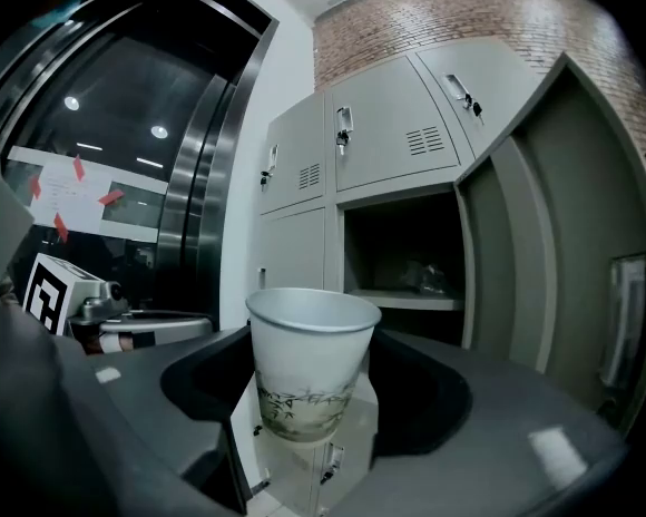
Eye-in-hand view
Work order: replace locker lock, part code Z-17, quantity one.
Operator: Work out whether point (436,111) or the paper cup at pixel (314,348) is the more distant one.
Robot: Looking at point (436,111) and the paper cup at pixel (314,348), the one further back is point (436,111).
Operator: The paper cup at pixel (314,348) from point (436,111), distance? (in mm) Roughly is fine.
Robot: The Euclidean distance from the paper cup at pixel (314,348) to point (436,111) measures 463 mm.
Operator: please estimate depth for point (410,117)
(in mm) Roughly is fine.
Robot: The range from the camera to point (410,117) is 281 mm.
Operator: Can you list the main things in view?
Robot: Cup, gripper jaws, lockers, keys, brick wall, taped paper, dark glass
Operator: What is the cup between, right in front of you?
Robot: The two dark gripper jaws
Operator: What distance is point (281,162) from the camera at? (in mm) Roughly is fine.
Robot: The camera is separated from point (281,162) by 501 mm.
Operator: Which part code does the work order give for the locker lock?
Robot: Z-17
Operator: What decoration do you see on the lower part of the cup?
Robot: It has a band of dark green leafy, bamboo-like plants.
